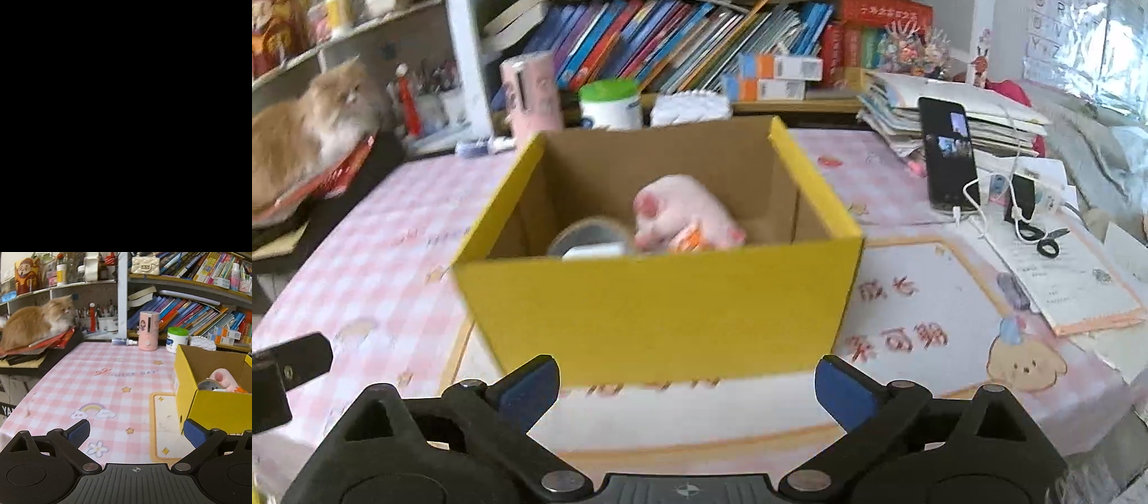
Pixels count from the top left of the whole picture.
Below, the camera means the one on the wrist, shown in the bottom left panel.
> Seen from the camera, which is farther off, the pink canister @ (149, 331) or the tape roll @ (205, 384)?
pink canister
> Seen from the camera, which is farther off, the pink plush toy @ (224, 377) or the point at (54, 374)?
point at (54, 374)
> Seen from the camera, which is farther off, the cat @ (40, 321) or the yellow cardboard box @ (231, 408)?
cat
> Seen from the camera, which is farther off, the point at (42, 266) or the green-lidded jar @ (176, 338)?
point at (42, 266)
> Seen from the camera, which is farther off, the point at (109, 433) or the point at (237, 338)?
point at (237, 338)
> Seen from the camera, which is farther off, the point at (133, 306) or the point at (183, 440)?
point at (133, 306)
